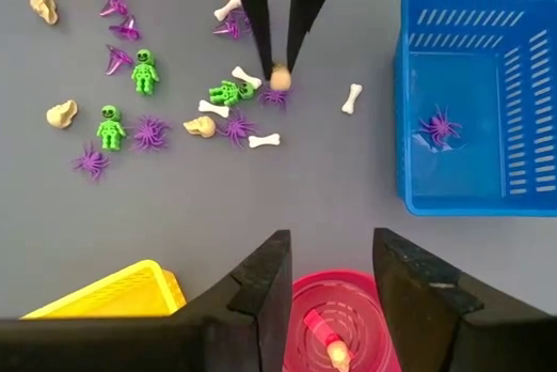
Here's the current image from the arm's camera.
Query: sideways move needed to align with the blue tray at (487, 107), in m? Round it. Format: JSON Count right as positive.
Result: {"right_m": 0.15}
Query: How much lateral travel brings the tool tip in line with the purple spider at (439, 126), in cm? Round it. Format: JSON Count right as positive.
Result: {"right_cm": 10}
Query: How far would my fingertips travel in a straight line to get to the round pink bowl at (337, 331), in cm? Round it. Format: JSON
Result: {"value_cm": 18}
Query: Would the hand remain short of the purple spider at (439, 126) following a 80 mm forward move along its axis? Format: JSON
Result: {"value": true}
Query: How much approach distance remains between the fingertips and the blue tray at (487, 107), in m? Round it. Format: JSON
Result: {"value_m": 0.20}
